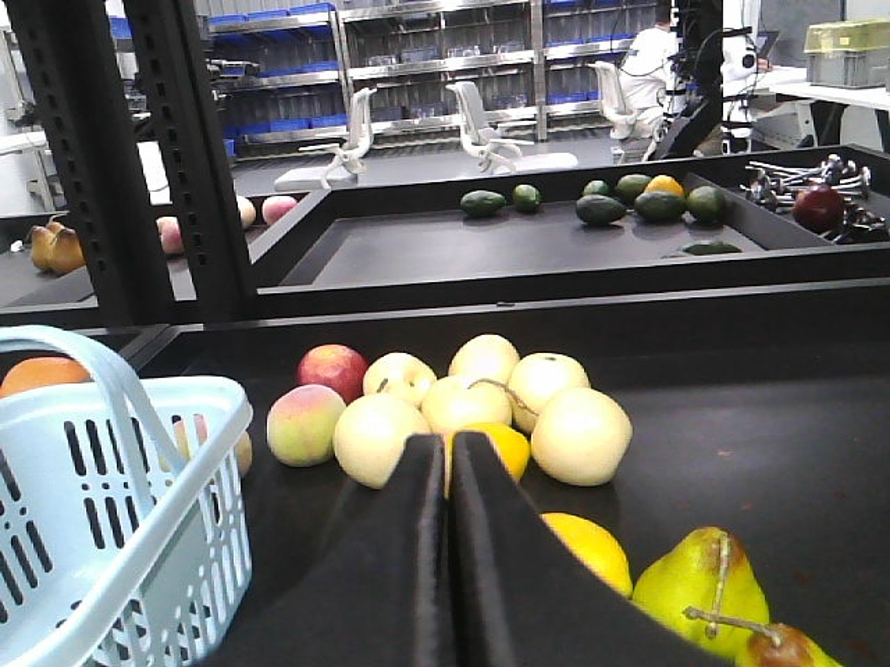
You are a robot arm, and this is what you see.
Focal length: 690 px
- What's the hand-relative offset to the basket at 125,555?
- left: 14.5 centimeters / down: 14.9 centimeters / forward: 16.0 centimeters
